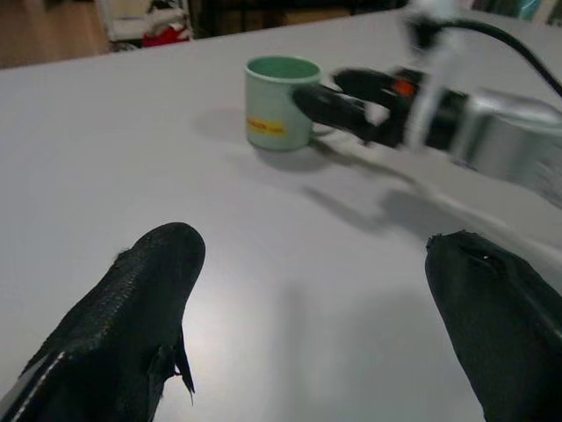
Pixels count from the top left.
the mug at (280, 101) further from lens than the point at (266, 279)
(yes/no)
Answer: Yes.
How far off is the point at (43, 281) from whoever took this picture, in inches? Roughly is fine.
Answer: 9 inches.
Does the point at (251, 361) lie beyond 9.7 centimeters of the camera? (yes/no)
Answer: Yes.
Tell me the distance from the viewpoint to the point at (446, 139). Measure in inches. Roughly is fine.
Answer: 10 inches.
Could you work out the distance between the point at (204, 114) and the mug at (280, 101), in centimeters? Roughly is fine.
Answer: 12 centimeters.
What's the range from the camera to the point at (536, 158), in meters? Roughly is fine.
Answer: 0.23 meters.
